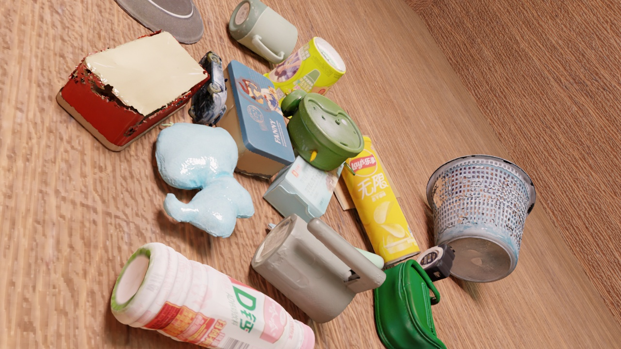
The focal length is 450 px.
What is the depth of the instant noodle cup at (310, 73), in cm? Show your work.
Opposite edges: (277, 97), (337, 52)
Real span parallel to the image plane ≈ 13.3 cm
Span in pixels = √((337 - 277)² + (97 - 52)²) = 75 px
Distance = focal length · real span / span in pixels = 450 · 13.3 / 75 = 79.8 cm
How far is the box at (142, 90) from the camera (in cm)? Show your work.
Opposite edges: (86, 129), (178, 41)
Real span parallel to the image plane ≈ 14.3 cm
Span in pixels = √((178 - 86)² + (129 - 41)²) = 127 px
Distance = focal length · real span / span in pixels = 450 · 14.3 / 127 = 50.7 cm
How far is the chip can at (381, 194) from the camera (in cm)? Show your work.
Opposite edges: (362, 136), (414, 255)
Real span parallel to the image plane ≈ 21.6 cm
Span in pixels = √((414 - 362)² + (255 - 136)²) = 130 px
Distance = focal length · real span / span in pixels = 450 · 21.6 / 130 = 74.8 cm
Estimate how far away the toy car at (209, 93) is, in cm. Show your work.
Opposite edges: (218, 55), (202, 124)
Real span parallel to the image plane ≈ 9.8 cm
Span in pixels = √((218 - 202)² + (124 - 55)²) = 71 px
Distance = focal length · real span / span in pixels = 450 · 9.8 / 71 = 62.1 cm
